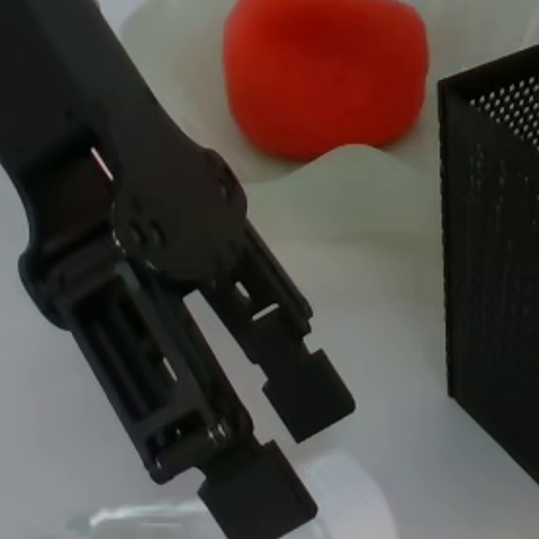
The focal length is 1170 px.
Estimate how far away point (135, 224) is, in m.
0.234
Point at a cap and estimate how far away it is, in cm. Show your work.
Location: (353, 510)
Endpoints: (323, 528), (386, 502)
Apparent span = sqrt((386 - 323)**2 + (528 - 502)**2) = 68 px
Real span ~ 1.6 cm
Depth = focal length * real span / apparent span = 1170 * 1.6 / 68 = 27.5 cm
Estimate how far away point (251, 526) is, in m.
0.238
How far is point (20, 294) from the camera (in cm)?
42.4
